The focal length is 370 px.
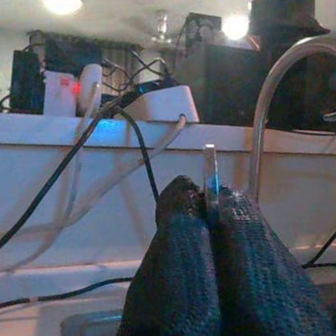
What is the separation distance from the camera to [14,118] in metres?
0.424

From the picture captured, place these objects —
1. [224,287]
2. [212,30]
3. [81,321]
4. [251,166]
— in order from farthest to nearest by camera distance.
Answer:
[212,30]
[251,166]
[81,321]
[224,287]

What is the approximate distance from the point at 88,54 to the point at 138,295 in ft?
1.604

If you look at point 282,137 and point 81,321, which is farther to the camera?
point 282,137

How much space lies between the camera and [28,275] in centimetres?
46.4

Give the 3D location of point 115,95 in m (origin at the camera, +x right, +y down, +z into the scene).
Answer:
(-0.073, -0.101, 0.508)

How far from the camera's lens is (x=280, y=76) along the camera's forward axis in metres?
0.458

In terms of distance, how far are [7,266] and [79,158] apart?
166mm

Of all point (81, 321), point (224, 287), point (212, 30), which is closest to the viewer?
point (224, 287)

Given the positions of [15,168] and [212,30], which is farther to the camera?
[212,30]

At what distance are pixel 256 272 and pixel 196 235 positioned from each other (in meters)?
0.013

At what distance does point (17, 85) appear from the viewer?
0.485 metres

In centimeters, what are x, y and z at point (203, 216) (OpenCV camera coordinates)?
(0.8, 1.1, 7.9)

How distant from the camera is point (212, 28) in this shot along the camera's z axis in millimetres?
701

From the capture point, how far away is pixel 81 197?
47.1 cm

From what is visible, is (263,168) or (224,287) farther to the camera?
(263,168)

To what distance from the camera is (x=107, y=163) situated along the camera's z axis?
1.562ft

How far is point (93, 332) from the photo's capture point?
1.293 feet

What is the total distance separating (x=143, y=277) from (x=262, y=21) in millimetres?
737

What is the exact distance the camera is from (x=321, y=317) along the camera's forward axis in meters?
0.059

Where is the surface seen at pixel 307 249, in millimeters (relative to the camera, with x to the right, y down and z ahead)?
(237, 140, 606)

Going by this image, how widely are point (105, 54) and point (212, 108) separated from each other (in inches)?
8.36
